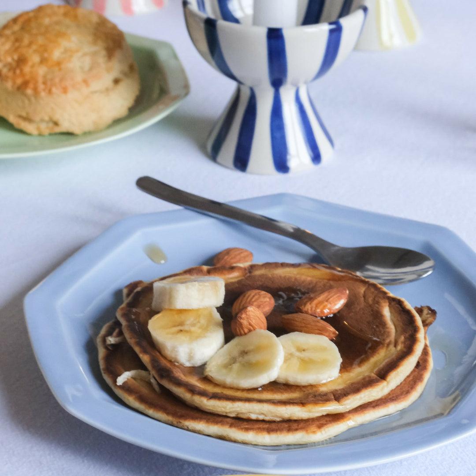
> Out of the almond at pixel (323,302) and the golden pancake at pixel (243,427), which has the greater longest dimension?
the golden pancake
> Please tell me how long the whole almond at pixel (307,325) is.
around 2 centimetres
> Between the two, the metal spoon at pixel (333,255) and the cream colored object at pixel (247,361), which is the larger?
the metal spoon
